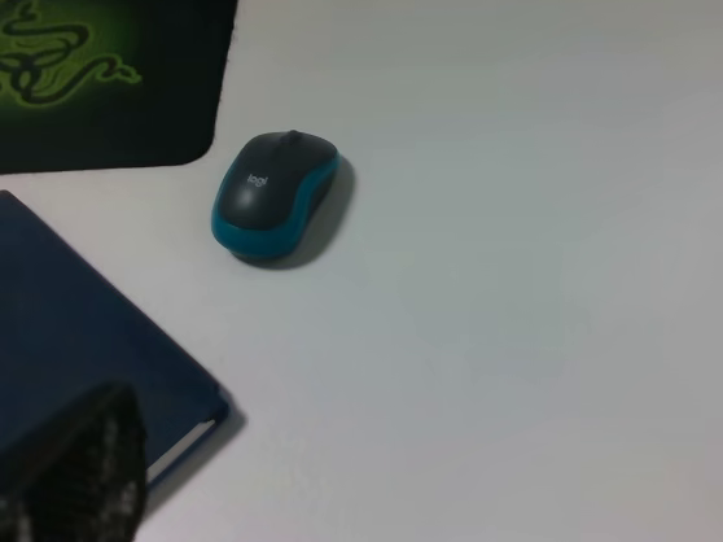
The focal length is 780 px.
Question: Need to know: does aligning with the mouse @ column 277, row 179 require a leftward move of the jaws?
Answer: yes

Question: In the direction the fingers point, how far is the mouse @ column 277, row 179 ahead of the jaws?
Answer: Roughly 31.5 cm ahead of the tips.

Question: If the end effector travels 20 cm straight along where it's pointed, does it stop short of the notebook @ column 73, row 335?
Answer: yes

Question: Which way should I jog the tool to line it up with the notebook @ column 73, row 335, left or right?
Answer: It's left for the notebook @ column 73, row 335.

